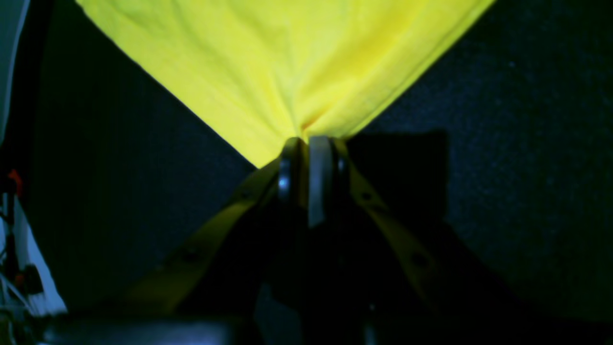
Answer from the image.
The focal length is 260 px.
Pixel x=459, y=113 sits 9.6 cm from the camera.
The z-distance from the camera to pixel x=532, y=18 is 8.3 cm.
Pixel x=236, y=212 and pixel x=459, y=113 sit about 8.6 cm from each other.
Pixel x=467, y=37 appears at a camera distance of 9.1 cm.
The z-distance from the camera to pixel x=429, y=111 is 10.0 cm.
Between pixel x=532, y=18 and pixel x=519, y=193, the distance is 5.8 cm.
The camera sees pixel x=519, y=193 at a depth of 9.2 cm.
